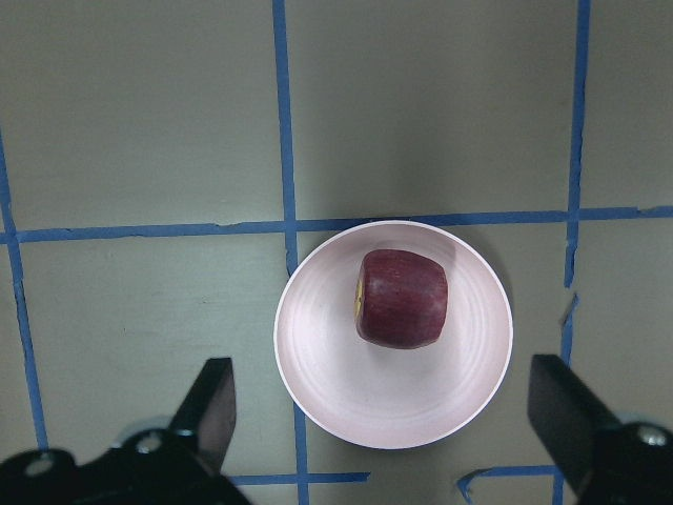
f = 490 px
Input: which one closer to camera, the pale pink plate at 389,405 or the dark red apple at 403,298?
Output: the dark red apple
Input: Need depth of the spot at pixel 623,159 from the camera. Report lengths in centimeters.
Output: 41.0 cm
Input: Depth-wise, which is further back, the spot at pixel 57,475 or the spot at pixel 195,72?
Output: the spot at pixel 195,72
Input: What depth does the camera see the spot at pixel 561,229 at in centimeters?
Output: 42.0 cm
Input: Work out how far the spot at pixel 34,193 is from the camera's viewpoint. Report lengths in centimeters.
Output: 41.3 cm
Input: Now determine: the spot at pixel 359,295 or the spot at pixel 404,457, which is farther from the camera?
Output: the spot at pixel 404,457
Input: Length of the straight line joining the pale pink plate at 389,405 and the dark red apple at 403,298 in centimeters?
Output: 13.8 cm
